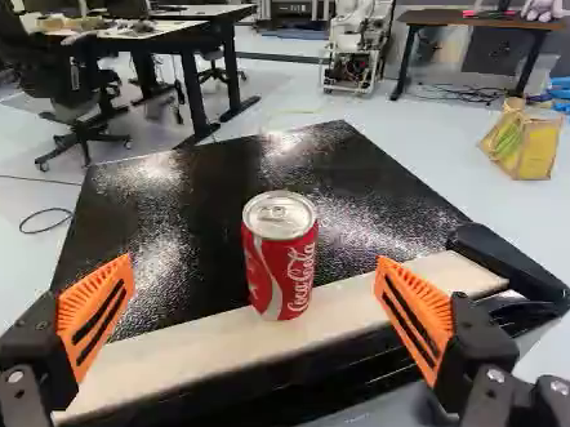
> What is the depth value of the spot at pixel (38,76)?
157.3 centimeters
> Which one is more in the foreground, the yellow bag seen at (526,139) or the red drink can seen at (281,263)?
the red drink can
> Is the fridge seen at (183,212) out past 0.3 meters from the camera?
yes
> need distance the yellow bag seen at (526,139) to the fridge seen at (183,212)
203.0 centimeters
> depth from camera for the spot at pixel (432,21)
238.5 centimeters
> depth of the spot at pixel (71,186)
176.0 centimeters
